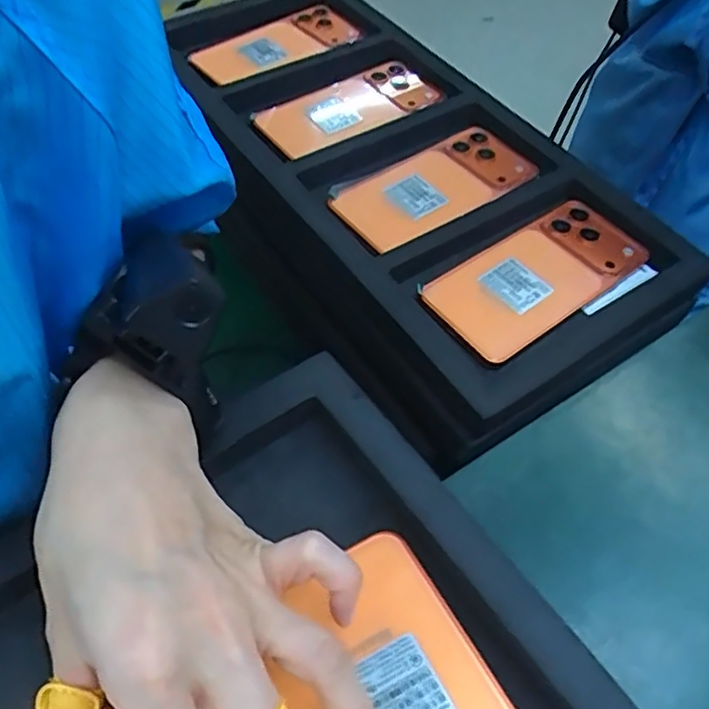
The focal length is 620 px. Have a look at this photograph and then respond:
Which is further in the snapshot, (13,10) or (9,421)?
(9,421)

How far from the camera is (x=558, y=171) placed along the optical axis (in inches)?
18.38

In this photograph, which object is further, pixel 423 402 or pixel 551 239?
pixel 551 239

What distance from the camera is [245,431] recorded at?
29.9 centimetres

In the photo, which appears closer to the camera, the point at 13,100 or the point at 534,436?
the point at 13,100

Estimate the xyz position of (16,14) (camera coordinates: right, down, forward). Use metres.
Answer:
(-0.105, -0.106, 0.193)

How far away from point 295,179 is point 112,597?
0.339m

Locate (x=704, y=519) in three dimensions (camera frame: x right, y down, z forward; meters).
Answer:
(0.171, 0.081, 0.304)

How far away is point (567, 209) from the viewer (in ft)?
1.540

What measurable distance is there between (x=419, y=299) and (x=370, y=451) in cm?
15.4

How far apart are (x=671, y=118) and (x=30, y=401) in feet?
1.847

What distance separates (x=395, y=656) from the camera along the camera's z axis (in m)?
0.238

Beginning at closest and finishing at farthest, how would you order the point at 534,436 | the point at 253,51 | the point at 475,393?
the point at 534,436
the point at 475,393
the point at 253,51

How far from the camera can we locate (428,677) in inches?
9.06

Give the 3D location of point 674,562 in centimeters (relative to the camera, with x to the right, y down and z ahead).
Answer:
(15.0, 9.8, 29.1)

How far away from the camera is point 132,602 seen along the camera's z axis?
19.0 cm

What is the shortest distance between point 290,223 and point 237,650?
32.6 centimetres

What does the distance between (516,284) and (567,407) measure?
0.115 m

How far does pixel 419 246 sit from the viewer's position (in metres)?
0.442

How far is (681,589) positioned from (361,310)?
24.8 centimetres

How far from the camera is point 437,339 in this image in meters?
0.389

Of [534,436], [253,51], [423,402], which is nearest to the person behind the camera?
[534,436]

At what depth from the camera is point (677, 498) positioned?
0.311m
